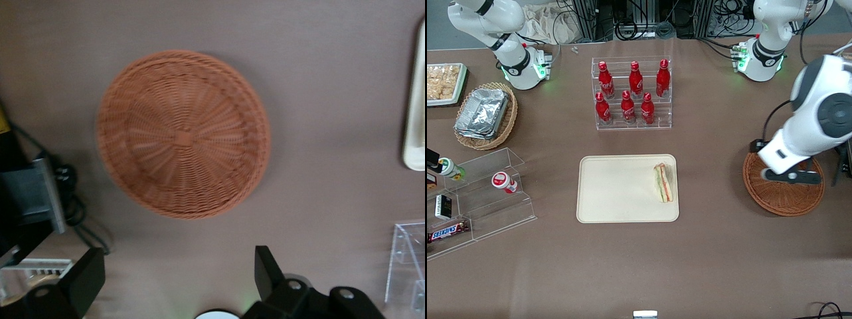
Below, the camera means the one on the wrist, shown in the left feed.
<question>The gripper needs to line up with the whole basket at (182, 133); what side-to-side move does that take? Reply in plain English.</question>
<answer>In the left-right direction, the whole basket at (182, 133) is displaced from the claw by 4.3 cm left.</answer>
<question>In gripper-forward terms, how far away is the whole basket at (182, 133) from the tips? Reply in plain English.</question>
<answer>Looking down the gripper's axis, the fingertips are behind the whole basket at (182, 133) by 31.8 cm.</answer>
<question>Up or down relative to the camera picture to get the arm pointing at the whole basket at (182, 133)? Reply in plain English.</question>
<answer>Aiming the end effector at the whole basket at (182, 133) requires, in the camera image, a move up.</answer>
